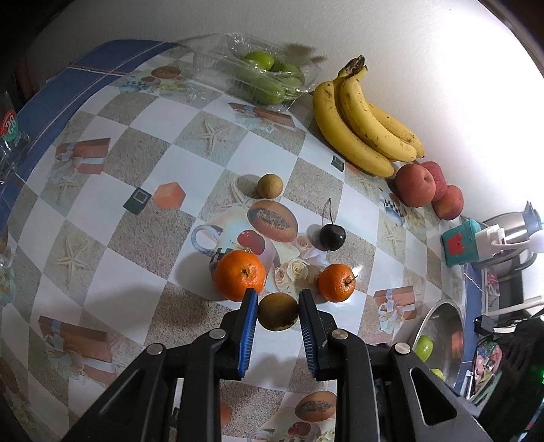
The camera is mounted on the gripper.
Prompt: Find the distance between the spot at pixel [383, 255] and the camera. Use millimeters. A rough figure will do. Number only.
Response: 246

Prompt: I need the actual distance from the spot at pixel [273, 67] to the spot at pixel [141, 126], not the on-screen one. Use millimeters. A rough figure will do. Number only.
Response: 236

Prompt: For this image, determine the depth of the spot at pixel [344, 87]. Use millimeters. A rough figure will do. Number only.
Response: 218

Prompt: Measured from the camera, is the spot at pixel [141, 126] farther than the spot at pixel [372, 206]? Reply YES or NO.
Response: NO.

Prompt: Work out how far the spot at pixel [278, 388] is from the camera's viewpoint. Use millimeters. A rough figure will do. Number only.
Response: 158

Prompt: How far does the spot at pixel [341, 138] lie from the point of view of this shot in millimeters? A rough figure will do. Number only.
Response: 251

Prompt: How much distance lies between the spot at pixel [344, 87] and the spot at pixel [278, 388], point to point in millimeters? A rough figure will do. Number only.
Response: 363

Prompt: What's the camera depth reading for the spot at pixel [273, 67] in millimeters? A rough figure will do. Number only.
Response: 263

